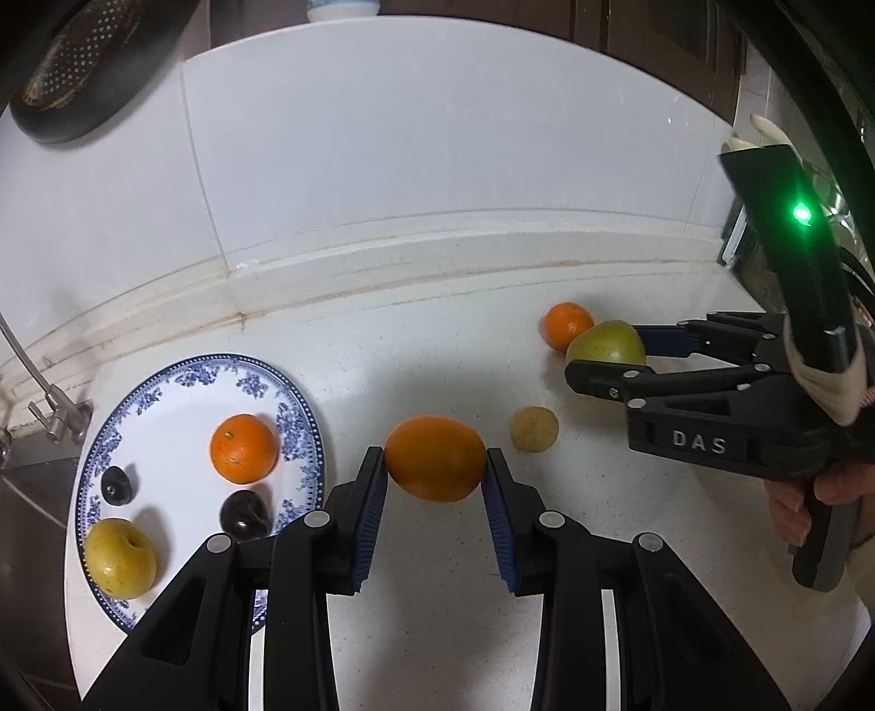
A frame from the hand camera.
1. Width of the orange at (x=436, y=458) greater than 10 mm? (Y/N)
Y
2. Estimate how far the orange at (x=436, y=458) lies from the green fruit at (x=612, y=342) in the physical scene. Answer in millimeters. Just the number.
126
3. How far is the orange at (x=436, y=458) from me, looking through this camera? Answer in millimeters. Just the number.
102
